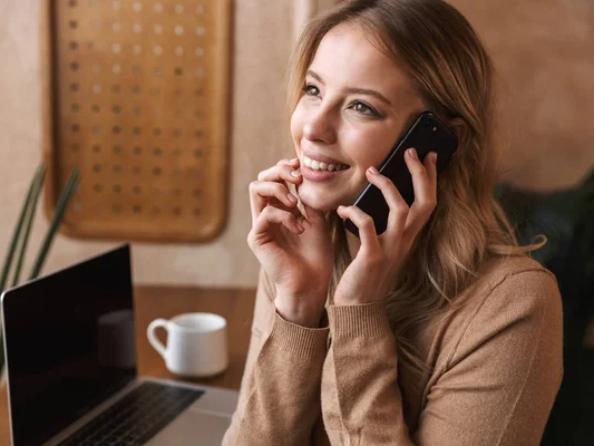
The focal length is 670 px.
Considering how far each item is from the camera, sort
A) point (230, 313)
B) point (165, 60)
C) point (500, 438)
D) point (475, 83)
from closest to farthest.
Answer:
1. point (500, 438)
2. point (475, 83)
3. point (230, 313)
4. point (165, 60)

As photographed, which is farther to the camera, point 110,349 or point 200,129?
point 200,129

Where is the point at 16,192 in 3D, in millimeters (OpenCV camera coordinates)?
(-919, -100, 2193)

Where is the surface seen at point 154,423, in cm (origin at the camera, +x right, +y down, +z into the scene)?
(-23, 33, 109)

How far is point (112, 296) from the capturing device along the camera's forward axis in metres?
1.18

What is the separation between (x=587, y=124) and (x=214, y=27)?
1251 millimetres

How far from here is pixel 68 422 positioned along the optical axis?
1.06 metres

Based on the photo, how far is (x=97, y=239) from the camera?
7.32ft

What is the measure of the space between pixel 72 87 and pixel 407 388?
1.58 metres

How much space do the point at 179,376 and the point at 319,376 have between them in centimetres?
42

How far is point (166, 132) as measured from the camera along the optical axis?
2.15 metres

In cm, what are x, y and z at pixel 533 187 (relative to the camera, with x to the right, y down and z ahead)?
(79, -12, 222)

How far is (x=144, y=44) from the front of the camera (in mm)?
2089

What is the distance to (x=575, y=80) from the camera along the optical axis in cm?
214

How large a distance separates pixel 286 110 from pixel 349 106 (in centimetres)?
28

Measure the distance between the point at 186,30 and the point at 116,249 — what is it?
3.57 ft

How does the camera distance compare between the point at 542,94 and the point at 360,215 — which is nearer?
the point at 360,215

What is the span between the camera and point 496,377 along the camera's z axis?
85cm

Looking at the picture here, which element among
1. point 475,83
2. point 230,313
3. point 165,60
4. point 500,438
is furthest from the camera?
point 165,60

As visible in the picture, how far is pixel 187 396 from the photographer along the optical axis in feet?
3.91

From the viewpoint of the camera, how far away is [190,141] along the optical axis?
2.16m

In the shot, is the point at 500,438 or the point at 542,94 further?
the point at 542,94

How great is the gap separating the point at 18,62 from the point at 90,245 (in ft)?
2.04
